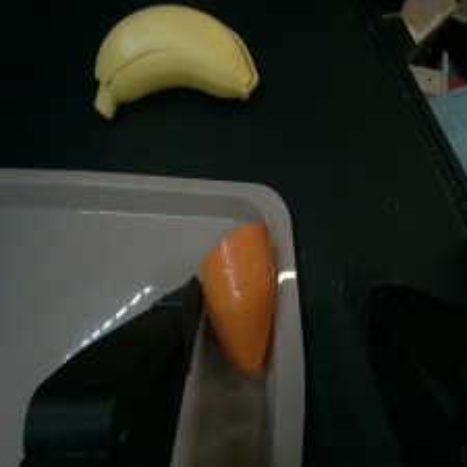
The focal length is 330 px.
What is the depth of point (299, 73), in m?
0.222
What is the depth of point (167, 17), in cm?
19.0
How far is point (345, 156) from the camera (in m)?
0.205
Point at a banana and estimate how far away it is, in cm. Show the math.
Pixel: (175, 61)
Endpoints: (96, 68), (244, 45)
Size in pixels = sqrt((244 - 96)**2 + (68 - 45)**2) = 150 px
Actual size ~ 8.8 cm
Distance = focal length * actual size / size in pixels = 330 * 8.8 / 150 = 19.4 cm
